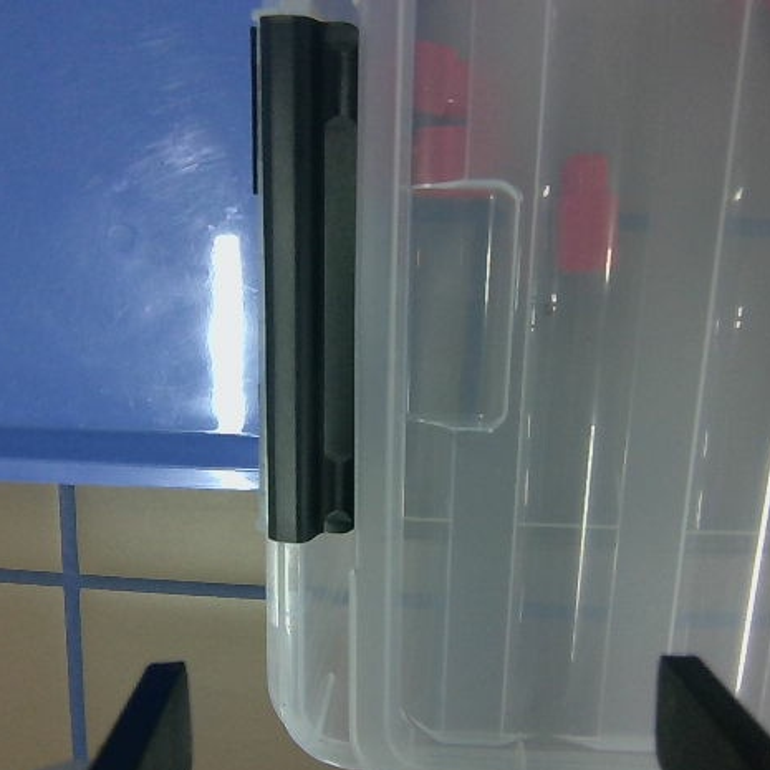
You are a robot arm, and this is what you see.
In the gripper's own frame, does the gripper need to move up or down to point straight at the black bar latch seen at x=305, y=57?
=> up
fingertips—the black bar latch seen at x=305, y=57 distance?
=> 0.183 metres
